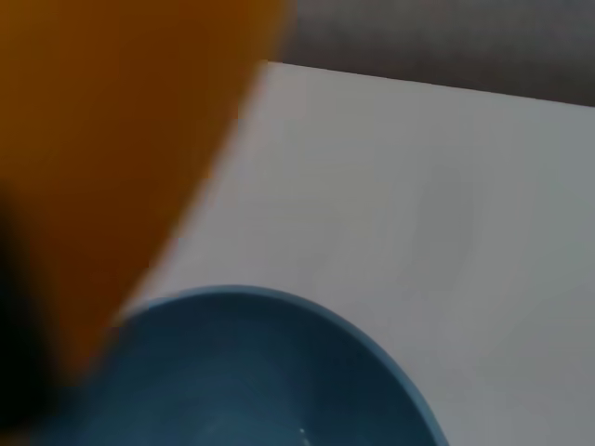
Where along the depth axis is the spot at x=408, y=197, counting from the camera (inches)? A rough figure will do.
Looks like 16 inches.
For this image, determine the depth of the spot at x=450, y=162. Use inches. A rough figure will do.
Depth: 17 inches.
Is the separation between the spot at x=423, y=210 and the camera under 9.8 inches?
No.
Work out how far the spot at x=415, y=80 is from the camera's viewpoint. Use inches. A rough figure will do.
Estimated at 22 inches.
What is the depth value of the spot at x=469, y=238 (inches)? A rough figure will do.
Estimated at 15 inches.
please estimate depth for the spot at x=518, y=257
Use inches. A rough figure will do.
Close to 14 inches.
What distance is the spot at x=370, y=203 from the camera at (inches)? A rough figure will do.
That's 16 inches.
